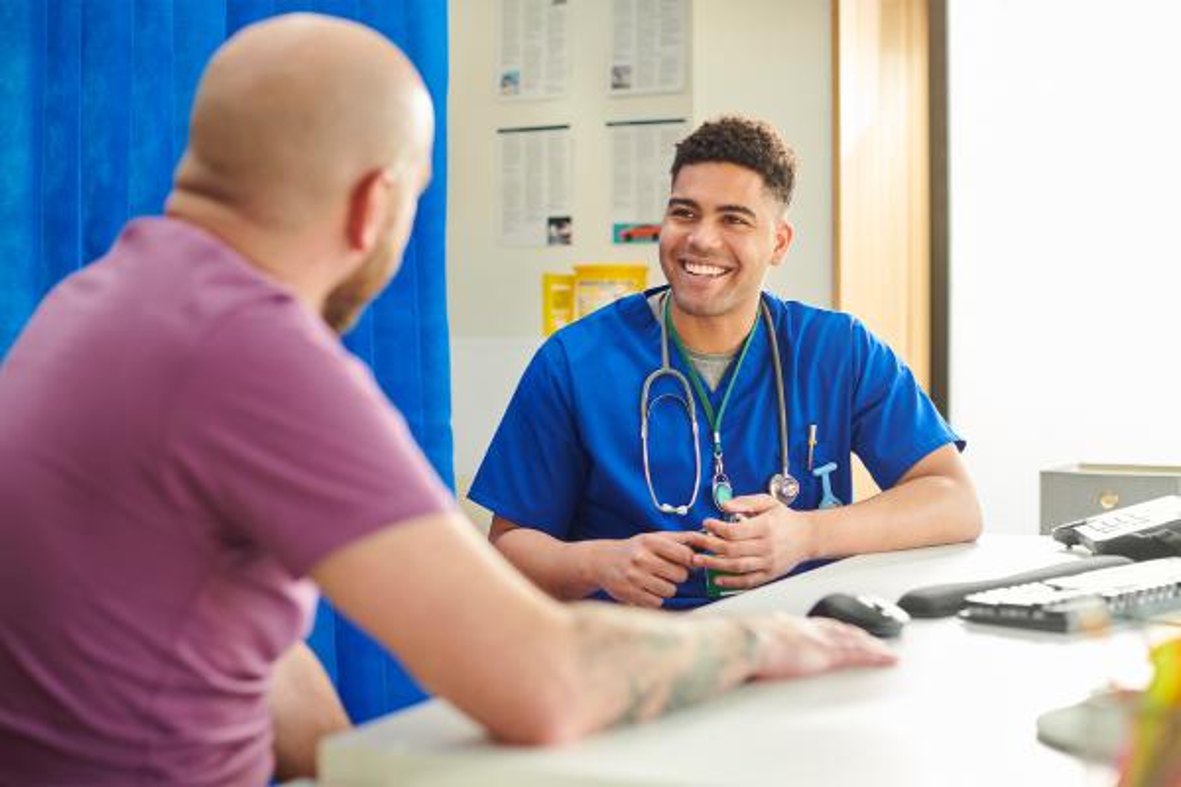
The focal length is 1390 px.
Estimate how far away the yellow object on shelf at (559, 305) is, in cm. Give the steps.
Opposite edges: (547, 272), (546, 337)
Real span ≈ 17.6 cm
Apparent span = √((547 - 546)² + (337 - 272)²) = 65 px
Distance = focal length · real span / apparent span = 1390 · 17.6 / 65 = 376.4 cm
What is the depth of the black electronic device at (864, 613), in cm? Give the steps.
Opposite edges: (817, 600), (905, 627)
Real span ≈ 8.2 cm
Apparent span = √((905 - 817)² + (627 - 600)²) = 92 px
Distance = focal length · real span / apparent span = 1390 · 8.2 / 92 = 123.9 cm
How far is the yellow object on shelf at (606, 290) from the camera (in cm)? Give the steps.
Opposite edges: (574, 286), (646, 286)
Real span ≈ 19.3 cm
Apparent span = 646 - 574 = 72 px
Distance = focal length · real span / apparent span = 1390 · 19.3 / 72 = 372.6 cm
